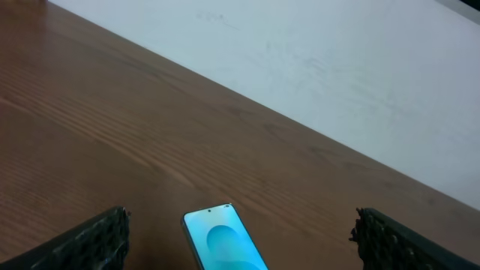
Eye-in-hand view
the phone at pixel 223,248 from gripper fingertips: 18.3 cm.
